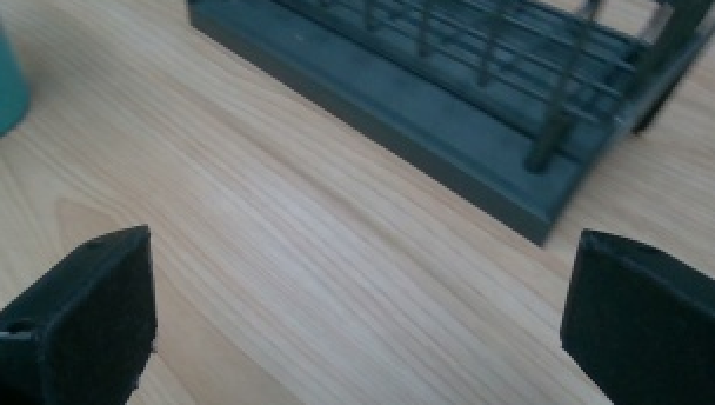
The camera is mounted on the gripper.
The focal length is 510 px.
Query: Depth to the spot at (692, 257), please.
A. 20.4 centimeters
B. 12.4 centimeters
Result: A
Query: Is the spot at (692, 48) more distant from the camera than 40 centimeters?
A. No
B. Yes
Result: A
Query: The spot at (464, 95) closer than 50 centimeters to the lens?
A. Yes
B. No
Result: A
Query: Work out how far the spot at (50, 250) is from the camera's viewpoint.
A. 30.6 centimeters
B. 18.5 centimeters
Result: B
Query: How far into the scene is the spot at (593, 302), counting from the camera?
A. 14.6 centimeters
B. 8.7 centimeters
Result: B
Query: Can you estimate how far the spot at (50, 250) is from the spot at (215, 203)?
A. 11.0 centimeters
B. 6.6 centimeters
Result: B
